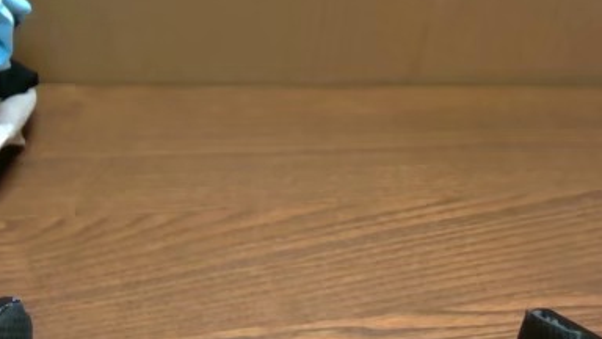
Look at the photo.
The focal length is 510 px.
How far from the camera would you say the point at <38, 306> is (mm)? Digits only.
306
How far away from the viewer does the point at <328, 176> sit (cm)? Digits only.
47.2
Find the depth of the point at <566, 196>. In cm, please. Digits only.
49.1
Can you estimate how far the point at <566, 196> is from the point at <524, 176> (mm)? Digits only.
42
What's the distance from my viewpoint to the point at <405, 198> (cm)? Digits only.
45.6
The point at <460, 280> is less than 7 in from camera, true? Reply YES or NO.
NO
